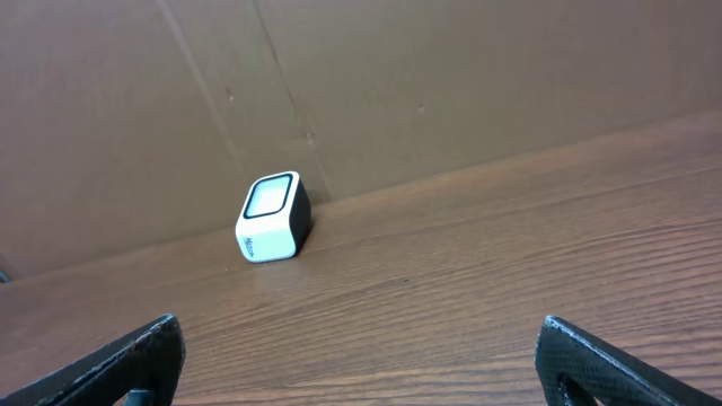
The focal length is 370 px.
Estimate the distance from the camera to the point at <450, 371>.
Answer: 11.4 in
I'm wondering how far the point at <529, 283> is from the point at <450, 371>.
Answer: 4.7 in
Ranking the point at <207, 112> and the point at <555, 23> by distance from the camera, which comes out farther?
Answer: the point at <207, 112>
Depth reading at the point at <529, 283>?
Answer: 13.5 in
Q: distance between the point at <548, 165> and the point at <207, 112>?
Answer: 21.8 in
